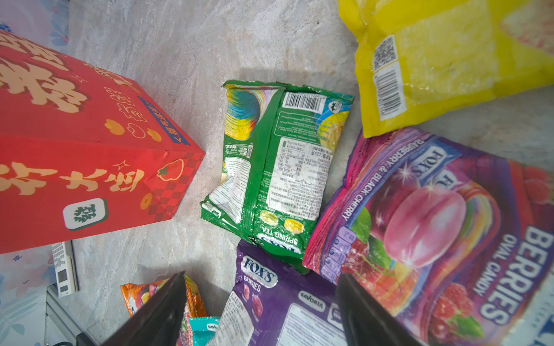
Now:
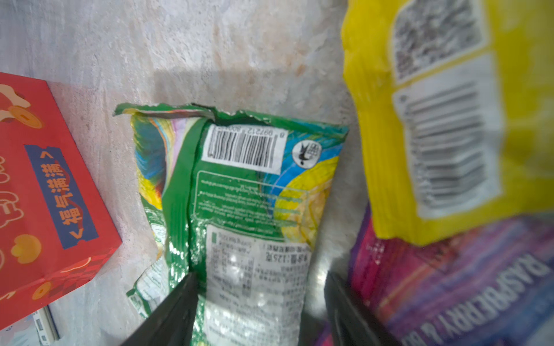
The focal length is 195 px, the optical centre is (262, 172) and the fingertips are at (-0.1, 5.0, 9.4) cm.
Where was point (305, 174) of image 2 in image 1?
[333, 116]
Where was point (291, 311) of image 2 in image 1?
[319, 184]
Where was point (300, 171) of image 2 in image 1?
[331, 113]
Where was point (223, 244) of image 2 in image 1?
[289, 146]
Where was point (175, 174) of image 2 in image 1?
[266, 113]
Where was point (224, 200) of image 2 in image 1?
[293, 124]
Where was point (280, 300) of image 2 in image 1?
[315, 176]
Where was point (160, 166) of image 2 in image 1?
[255, 110]
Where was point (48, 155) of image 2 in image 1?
[149, 104]
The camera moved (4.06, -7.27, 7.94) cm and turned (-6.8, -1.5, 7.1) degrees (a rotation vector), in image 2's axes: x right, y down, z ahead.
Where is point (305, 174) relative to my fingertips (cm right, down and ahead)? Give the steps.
In image 1: (333, 116)
Lens distortion: small
With the camera's turn undone = (333, 116) rotated by (6.8, 1.5, -7.1) degrees = (333, 80)
Disparity in y = 80 - 174 = -94 px
Pixels from centre = 80 - 172 = -92 px
Depth = (focal length * move down - pixels from centre * move ahead) / disparity = (195 * (-7.27) - (-92) * 7.94) / (-94) = (-1417.65 - (-730.48)) / (-94) = -687.17 / (-94) = 7.3 cm
Right of the camera = (x - centre x) * depth / focal length = (305 - 262) * 7.3 / 195 = 1.6 cm
Down from the camera = (y - centre y) * depth / focal length = (174 - 172) * 7.3 / 195 = 0.1 cm
Offset = (right, down, depth) - fingertips = (1.6, 0.1, 7.3) - (-0.1, 5.0, 9.4) = (1.7, -4.9, -2.1) cm
Is that point where the fingertips would close? no
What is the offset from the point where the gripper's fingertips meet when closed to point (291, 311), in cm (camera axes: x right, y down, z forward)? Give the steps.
In image 1: (319, 184)
Lens distortion: small
With the camera's turn undone = (319, 184) rotated by (6.8, 1.5, -7.1) degrees = (324, 153)
Disparity in y = 153 - 311 = -158 px
Pixels from centre = 153 - 172 = -19 px
Depth = (focal length * move down - pixels from centre * move ahead) / disparity = (195 * (-7.27) - (-19) * 7.94) / (-158) = (-1417.65 - (-150.86)) / (-158) = -1266.79 / (-158) = 8.0 cm
Right of the camera: about 1.2 cm
Down from the camera: about 5.4 cm
Offset = (right, down, depth) - fingertips = (1.2, 5.4, 8.0) - (-0.1, 5.0, 9.4) = (1.3, 0.4, -1.4) cm
Is that point where the fingertips would close? yes
